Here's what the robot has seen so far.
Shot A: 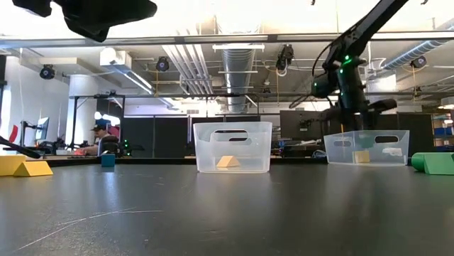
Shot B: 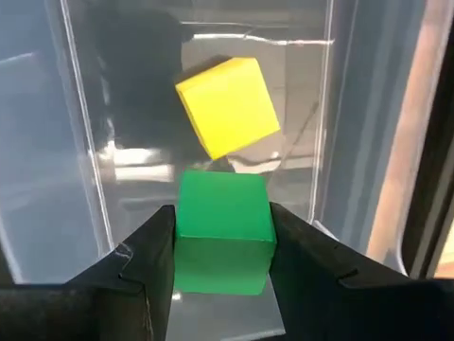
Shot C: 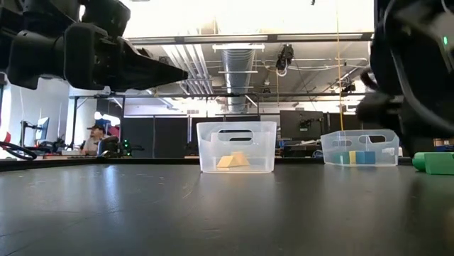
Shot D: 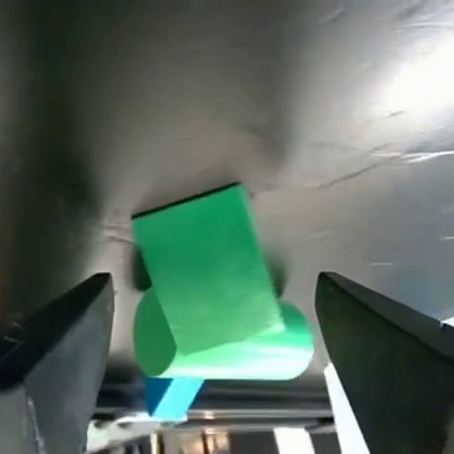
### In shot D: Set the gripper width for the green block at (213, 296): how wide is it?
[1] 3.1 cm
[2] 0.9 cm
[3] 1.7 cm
1

